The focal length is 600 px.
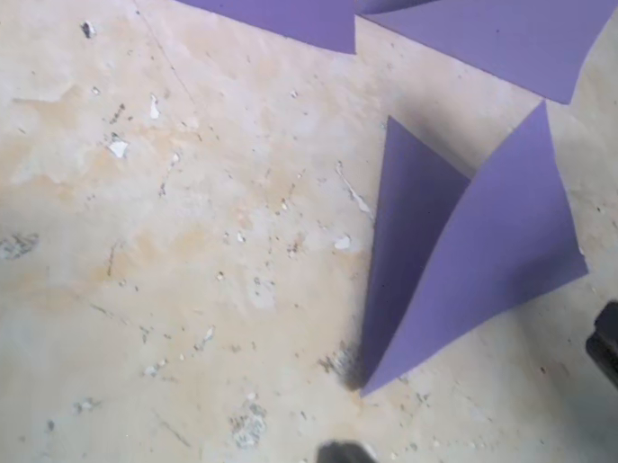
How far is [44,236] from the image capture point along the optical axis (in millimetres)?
184

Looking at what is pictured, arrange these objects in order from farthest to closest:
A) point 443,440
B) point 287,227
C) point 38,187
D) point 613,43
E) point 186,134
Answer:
1. point 613,43
2. point 443,440
3. point 287,227
4. point 186,134
5. point 38,187

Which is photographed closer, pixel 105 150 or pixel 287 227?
pixel 105 150

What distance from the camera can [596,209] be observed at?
45.5 cm

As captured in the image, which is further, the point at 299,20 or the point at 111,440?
the point at 299,20

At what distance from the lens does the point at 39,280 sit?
180 mm

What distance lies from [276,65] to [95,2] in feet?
0.305

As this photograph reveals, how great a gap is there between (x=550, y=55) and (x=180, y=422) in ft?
1.067

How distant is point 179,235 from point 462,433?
0.152 m

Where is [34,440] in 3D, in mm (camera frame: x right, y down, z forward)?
(-79, 57, 170)

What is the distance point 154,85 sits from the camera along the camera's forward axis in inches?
9.04

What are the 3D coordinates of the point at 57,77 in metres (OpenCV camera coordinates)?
(-0.091, -0.051, 0.200)

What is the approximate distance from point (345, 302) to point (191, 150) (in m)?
0.089

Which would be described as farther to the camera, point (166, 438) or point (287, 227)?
point (287, 227)

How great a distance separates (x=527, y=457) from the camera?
32.2 cm

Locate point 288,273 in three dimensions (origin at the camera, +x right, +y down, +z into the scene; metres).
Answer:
(-0.011, 0.015, 0.253)

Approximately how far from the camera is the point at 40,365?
175 millimetres

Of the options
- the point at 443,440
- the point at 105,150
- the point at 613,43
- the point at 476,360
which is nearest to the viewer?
the point at 105,150

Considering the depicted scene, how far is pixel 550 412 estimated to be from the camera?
34.5cm

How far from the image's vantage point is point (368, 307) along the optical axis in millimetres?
279

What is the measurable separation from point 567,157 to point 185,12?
29.5 cm

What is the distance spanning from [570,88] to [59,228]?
38.1cm

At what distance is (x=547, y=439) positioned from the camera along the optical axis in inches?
13.27
